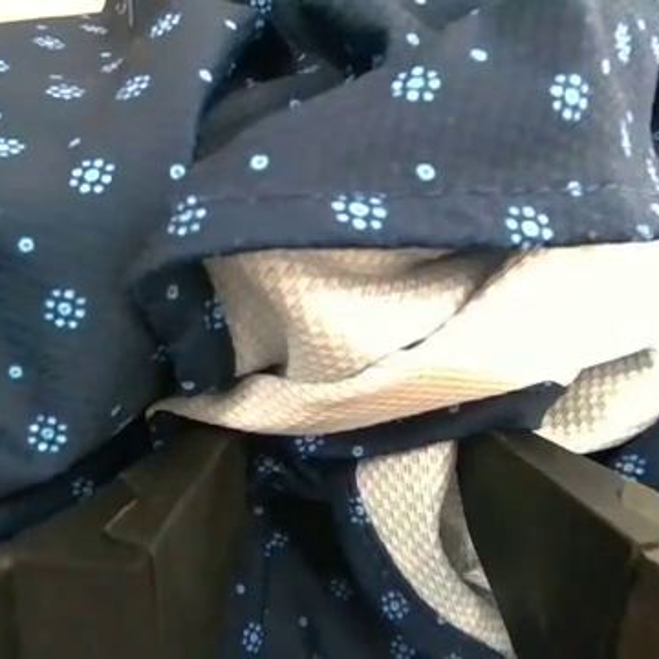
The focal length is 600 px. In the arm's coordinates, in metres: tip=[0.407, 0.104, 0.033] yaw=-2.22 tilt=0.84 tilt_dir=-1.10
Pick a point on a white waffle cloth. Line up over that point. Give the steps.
White waffle cloth: at (449, 348)
Spot straight below the gripper: (352, 433)
Error right in the picture ~ -0.007 m (measured in the arm's xy plane; from this camera angle, the point appears right of the landing spot)
Error up in the picture ~ 0.004 m
Picture right, in the arm's axes = (cos(yaw), sin(yaw)) = (cos(-2.22), sin(-2.22)) = (-0.605, -0.797)
Picture up, in the arm's axes = (-sin(yaw), cos(yaw)) = (0.797, -0.605)
Move = error right * picture right + error up * picture up = -0.007 * (-0.605, -0.797) + 0.004 * (0.797, -0.605) = (0.007, 0.003) m
New position = tip + move = (0.407, 0.104) + (0.007, 0.003) = (0.414, 0.107) m
Distance to move = sqrt(0.007**2 + 0.003**2) = 0.008 m
Already lined up (within 0.02 m)? 0.008 < 0.02, so yes
